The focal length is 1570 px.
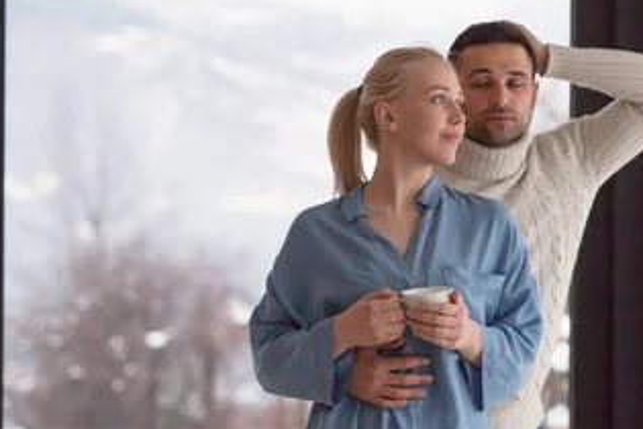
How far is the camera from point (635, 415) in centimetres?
332

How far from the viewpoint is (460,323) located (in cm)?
213

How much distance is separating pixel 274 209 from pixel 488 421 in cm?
118

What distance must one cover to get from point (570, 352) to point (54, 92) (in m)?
1.27

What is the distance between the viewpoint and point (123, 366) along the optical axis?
346cm

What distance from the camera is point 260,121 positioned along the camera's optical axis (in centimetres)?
344

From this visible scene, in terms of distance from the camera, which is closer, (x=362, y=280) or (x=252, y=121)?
(x=362, y=280)

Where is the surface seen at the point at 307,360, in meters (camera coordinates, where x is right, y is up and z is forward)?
(-0.02, -0.20, 2.19)

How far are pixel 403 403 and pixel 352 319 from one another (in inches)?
5.5

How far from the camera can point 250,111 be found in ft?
11.3

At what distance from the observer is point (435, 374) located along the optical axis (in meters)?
2.20

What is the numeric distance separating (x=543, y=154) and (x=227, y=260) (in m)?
0.98

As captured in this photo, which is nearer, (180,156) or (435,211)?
(435,211)

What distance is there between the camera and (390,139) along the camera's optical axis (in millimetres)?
2285

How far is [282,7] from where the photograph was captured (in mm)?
3418

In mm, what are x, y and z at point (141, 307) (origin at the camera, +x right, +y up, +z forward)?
(-393, -203, 3457)

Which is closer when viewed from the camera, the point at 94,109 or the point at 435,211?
the point at 435,211

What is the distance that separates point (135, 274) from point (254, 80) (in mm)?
498

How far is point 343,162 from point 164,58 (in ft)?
3.78

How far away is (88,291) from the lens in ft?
11.4

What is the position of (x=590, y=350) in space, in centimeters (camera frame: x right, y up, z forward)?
(58, -29, 336)
